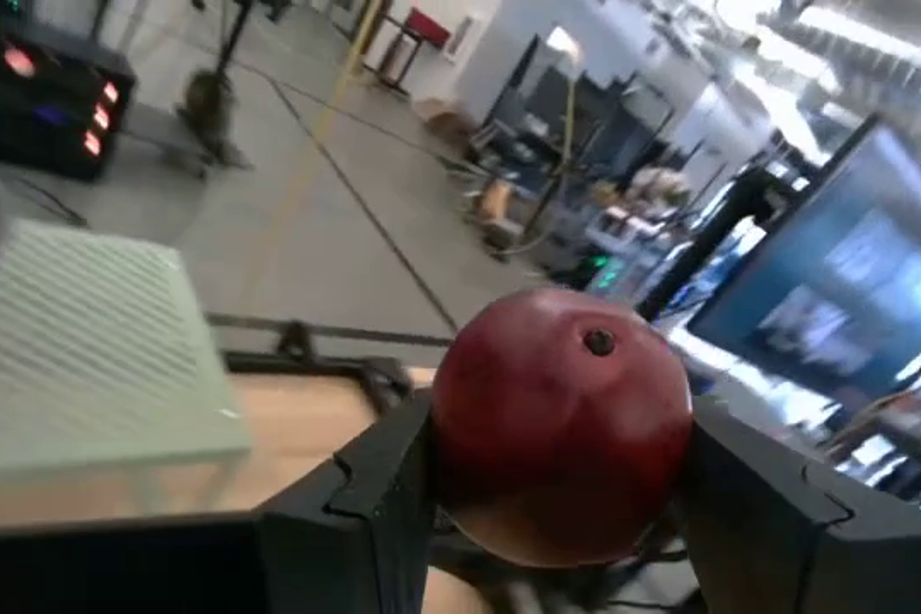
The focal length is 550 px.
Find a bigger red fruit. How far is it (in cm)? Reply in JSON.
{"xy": [561, 418], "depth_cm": 7.8}
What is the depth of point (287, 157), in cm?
373.8
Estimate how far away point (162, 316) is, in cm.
42.7
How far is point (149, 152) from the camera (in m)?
2.788
